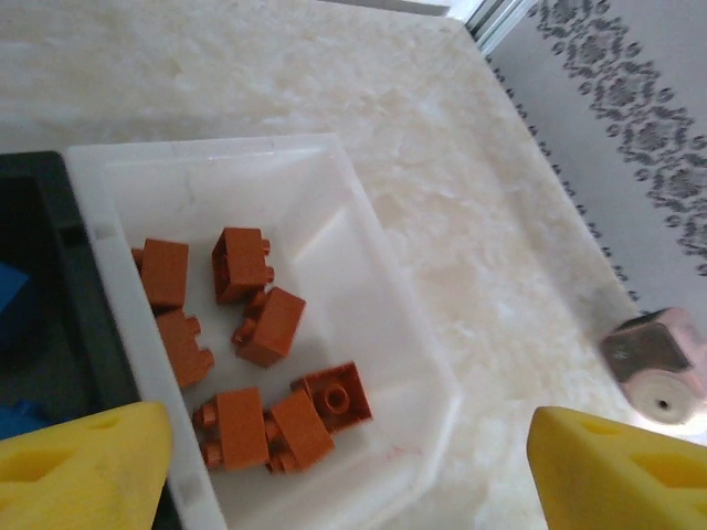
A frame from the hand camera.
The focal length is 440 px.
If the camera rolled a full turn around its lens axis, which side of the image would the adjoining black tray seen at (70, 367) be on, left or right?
Left.

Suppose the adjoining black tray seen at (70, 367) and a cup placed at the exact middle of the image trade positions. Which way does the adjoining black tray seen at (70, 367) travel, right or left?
Right.

